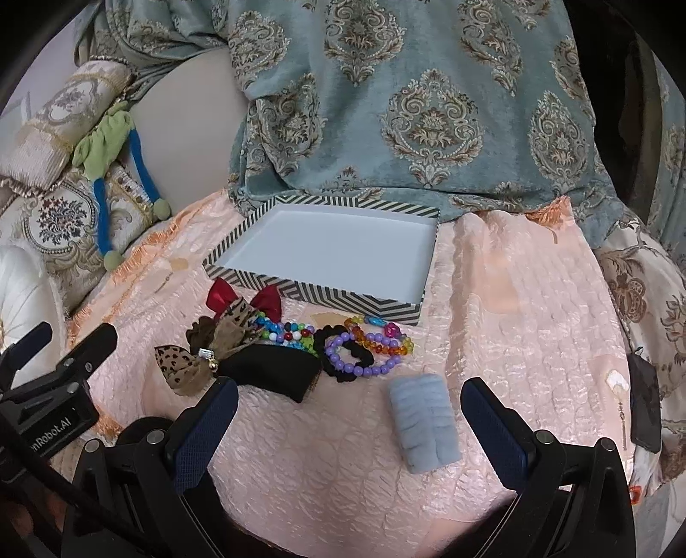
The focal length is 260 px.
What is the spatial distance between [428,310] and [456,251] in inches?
5.23

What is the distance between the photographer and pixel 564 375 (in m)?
0.213

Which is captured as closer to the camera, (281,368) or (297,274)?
(281,368)

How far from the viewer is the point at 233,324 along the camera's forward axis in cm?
25.2

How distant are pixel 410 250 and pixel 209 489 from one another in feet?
1.319

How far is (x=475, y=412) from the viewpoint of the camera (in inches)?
3.56

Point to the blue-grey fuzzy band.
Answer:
[422,423]

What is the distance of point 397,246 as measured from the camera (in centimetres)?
39.7

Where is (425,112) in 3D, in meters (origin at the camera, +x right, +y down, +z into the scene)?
(0.159, -0.385, 0.410)

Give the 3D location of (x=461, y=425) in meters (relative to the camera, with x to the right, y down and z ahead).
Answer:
(0.100, 0.103, 0.195)

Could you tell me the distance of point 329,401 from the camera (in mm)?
238

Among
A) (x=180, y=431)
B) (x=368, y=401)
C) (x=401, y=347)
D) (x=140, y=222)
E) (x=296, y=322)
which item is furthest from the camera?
(x=140, y=222)

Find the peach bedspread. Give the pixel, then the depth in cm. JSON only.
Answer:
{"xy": [493, 326], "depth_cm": 27.6}

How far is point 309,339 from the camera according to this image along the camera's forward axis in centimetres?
28.1

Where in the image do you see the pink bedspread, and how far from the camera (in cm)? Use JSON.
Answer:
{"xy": [515, 326], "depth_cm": 27.2}

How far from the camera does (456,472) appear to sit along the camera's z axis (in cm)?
17.4

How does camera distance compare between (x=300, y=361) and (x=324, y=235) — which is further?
(x=324, y=235)

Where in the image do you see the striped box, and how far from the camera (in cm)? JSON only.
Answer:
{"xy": [309, 294], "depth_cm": 31.8}

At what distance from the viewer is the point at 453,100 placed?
0.380 m

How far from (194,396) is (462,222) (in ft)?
1.549

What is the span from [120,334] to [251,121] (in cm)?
50.7
